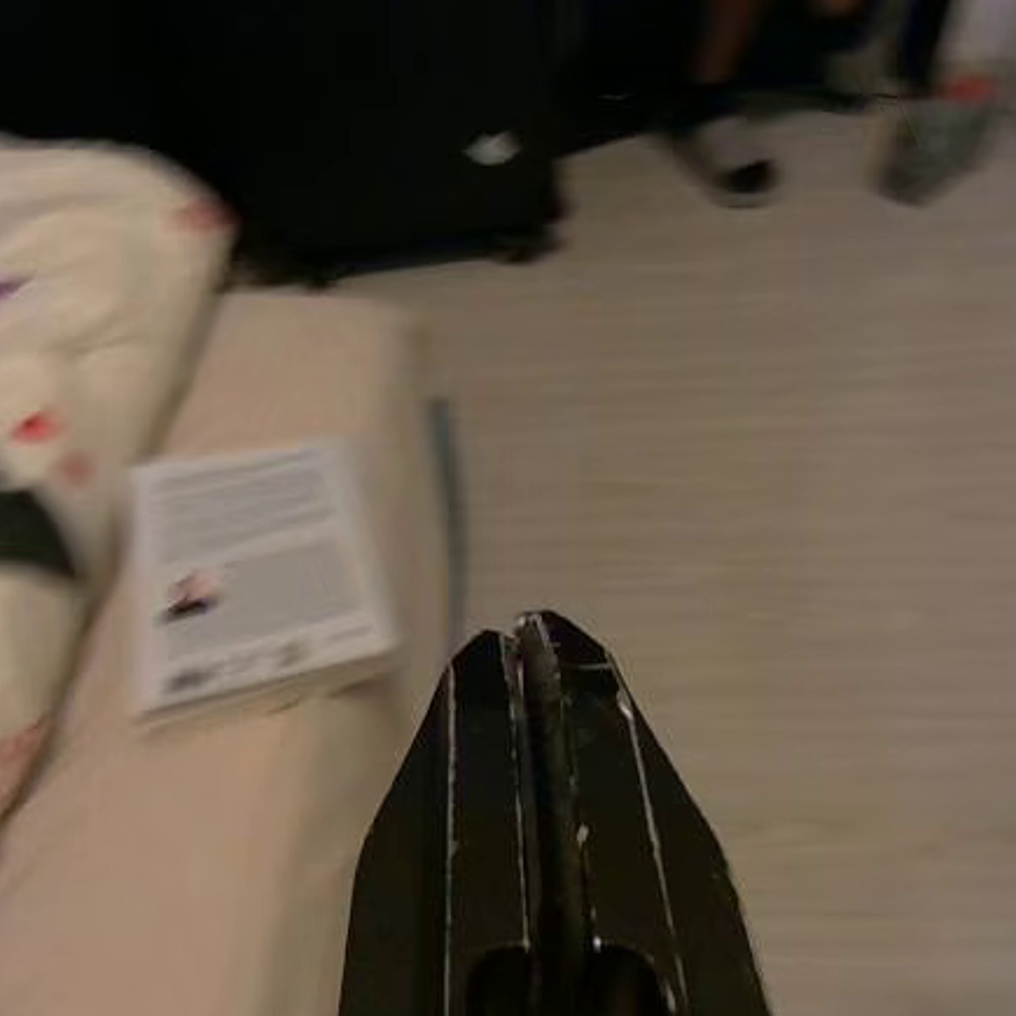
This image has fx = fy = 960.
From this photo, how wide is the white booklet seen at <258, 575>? Approximately 14.4 centimetres.
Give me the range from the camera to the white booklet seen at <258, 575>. Somewhere near 57.3 centimetres.
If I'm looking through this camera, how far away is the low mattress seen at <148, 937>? Looks like 43.5 centimetres.
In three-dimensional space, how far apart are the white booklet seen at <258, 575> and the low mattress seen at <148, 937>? Just about 21.5 centimetres.
